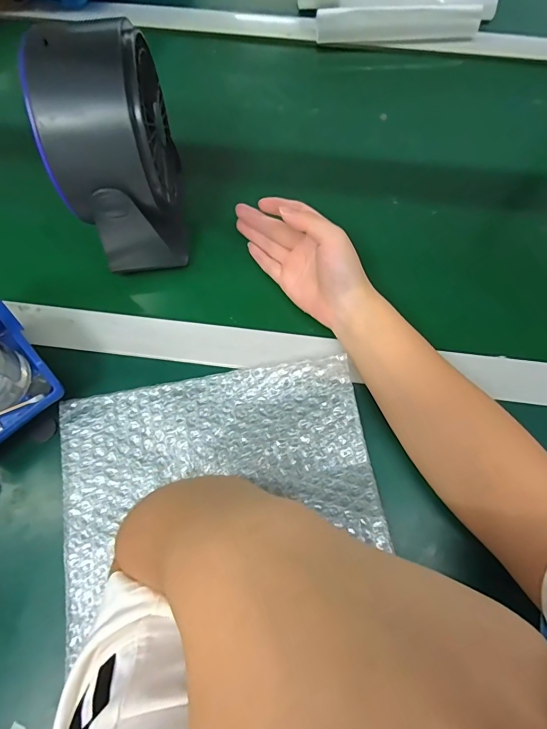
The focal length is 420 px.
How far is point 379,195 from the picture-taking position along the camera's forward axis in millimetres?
457

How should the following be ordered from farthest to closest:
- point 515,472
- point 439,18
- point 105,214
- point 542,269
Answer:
point 439,18, point 542,269, point 105,214, point 515,472

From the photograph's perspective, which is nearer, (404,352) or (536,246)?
(404,352)

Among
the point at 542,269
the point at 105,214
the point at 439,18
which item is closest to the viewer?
the point at 105,214

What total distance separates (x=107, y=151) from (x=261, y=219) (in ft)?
0.474

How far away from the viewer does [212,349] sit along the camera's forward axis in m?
0.396

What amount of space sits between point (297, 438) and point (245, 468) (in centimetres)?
5.0

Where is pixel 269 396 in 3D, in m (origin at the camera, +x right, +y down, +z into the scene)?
(-0.003, 0.028, 0.369)

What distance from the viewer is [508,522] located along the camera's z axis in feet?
0.966

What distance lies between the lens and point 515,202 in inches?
17.70

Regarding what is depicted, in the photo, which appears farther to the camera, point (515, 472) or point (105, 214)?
point (105, 214)

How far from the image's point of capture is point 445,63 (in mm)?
519

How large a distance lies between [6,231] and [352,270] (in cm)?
37.4

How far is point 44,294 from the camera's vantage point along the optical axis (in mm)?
433

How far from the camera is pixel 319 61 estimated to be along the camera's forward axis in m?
0.529

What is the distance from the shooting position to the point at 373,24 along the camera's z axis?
20.72 inches

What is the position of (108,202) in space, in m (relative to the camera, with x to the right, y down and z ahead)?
(-0.128, -0.125, 0.329)

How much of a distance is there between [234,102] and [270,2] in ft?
0.578

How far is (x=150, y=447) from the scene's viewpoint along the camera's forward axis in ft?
1.184

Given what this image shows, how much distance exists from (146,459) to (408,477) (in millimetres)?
221

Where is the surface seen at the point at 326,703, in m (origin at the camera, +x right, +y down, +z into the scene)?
(0.009, 0.059, 0.073)

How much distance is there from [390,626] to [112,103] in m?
0.329

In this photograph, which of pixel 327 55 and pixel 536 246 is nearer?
pixel 536 246
